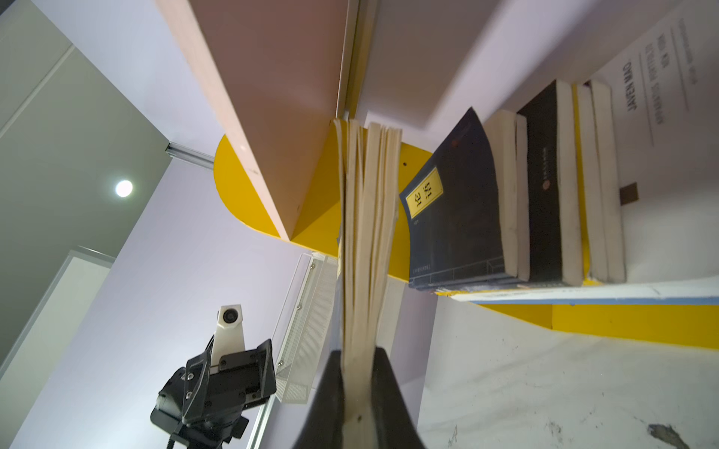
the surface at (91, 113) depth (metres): 1.494
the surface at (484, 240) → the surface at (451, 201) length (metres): 0.063
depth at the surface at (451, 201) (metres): 0.251
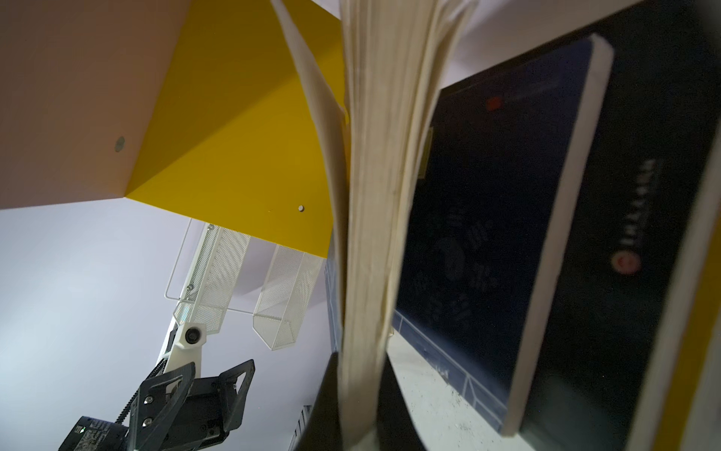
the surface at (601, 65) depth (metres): 0.085
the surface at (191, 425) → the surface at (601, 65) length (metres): 0.437
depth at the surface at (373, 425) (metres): 0.065
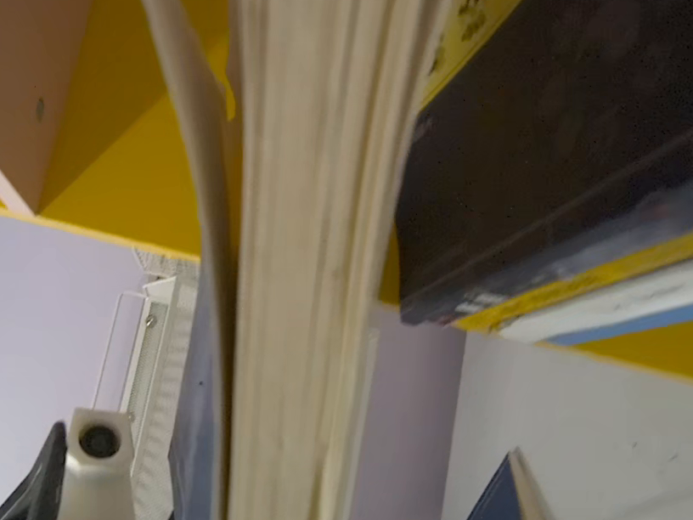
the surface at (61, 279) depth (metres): 0.670
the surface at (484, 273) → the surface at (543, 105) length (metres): 0.052
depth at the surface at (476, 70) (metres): 0.233
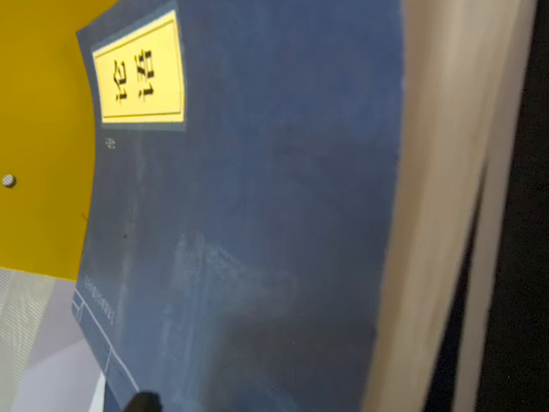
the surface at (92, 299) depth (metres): 0.195
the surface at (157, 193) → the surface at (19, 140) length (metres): 0.099
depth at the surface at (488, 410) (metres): 0.094
